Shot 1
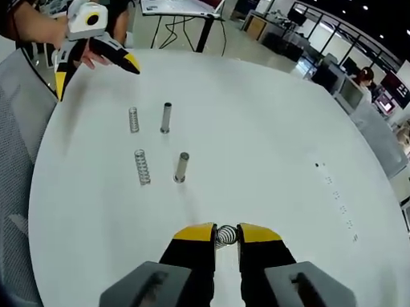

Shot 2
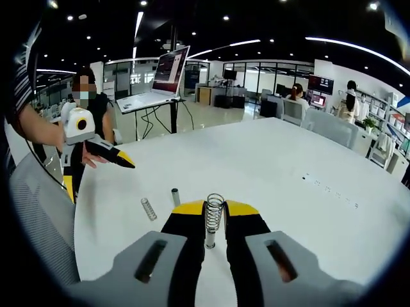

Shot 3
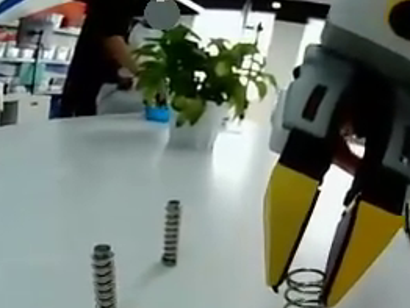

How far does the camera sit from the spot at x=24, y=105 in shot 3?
2.752 m
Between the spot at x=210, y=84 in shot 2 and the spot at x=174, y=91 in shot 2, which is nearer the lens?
the spot at x=174, y=91 in shot 2
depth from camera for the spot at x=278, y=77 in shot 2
4.495 m
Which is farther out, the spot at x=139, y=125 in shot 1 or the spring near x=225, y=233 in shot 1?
the spot at x=139, y=125 in shot 1
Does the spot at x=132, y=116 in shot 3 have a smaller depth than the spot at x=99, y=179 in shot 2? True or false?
false
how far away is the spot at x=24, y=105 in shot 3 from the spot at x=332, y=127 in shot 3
3.188 m
